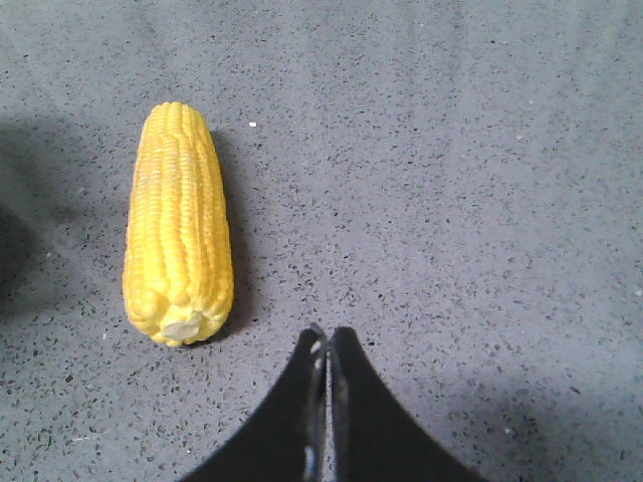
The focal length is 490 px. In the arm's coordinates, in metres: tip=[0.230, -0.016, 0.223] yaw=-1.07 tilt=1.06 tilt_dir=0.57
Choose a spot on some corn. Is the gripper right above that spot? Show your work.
Corn: pixel (177, 275)
Going straight down, the gripper lands at: (366, 480)
Gap right in the image ~ -0.073 m
Gap up in the image ~ 0.075 m
Image right, in the arm's axes = (cos(yaw), sin(yaw)) = (cos(-1.07), sin(-1.07)) = (0.480, -0.877)
Image up, in the arm's axes = (-sin(yaw), cos(yaw)) = (0.877, 0.480)
Move = gap right * image right + gap up * image up = -0.073 * (0.480, -0.877) + 0.075 * (0.877, 0.480) = (0.031, 0.100) m
Goal = tip + move = (0.230, -0.016) + (0.031, 0.100) = (0.261, 0.084) m
Distance to move = sqrt(0.031**2 + 0.100**2) = 0.105 m
Lined up (within 0.02 m)? 0.105 >= 0.02, so no
